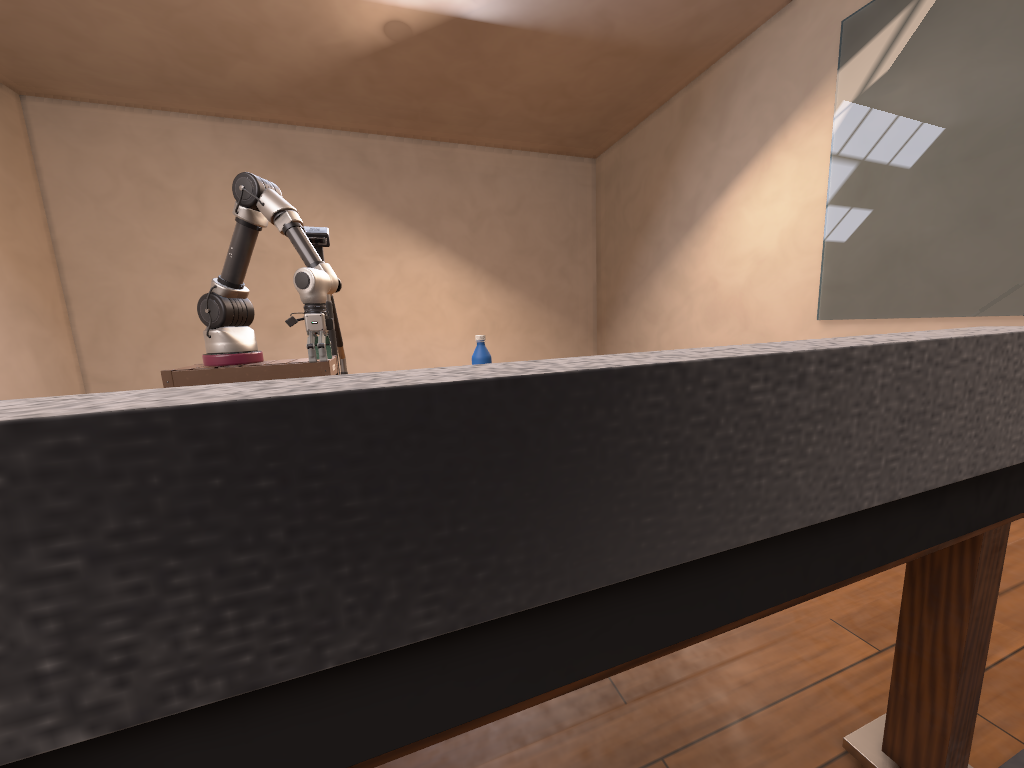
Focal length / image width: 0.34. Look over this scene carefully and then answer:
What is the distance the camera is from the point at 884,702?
0.928 meters

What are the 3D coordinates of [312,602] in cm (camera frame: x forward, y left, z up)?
(19.4, 10.3, -11.3)

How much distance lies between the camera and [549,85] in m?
3.358

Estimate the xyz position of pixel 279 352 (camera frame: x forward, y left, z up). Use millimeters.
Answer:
(4052, 2504, 339)

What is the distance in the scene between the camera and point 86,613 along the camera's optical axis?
0.164 meters

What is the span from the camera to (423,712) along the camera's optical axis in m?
0.246

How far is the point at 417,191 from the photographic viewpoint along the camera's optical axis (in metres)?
4.279

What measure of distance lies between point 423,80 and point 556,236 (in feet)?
7.357

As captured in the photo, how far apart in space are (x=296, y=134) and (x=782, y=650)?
524.0 centimetres

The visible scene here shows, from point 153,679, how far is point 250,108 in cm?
485.9

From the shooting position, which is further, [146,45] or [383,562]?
[146,45]

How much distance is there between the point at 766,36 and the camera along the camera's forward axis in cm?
273.8

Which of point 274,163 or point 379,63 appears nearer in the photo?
point 379,63

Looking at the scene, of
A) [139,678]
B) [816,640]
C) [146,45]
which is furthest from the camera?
[146,45]

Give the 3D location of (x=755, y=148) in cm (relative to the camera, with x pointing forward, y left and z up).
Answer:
(289.0, -187.0, 180.9)

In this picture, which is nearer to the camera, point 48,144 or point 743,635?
point 743,635

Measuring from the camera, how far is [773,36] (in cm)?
269.3

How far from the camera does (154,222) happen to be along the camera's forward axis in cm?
357.4

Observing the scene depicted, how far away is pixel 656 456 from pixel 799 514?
16.2cm

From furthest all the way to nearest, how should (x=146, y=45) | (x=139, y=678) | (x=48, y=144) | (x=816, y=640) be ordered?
(x=48, y=144)
(x=146, y=45)
(x=816, y=640)
(x=139, y=678)

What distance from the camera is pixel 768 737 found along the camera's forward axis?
2.829 ft

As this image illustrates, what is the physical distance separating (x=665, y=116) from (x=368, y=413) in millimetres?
4695

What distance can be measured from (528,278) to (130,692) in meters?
4.918
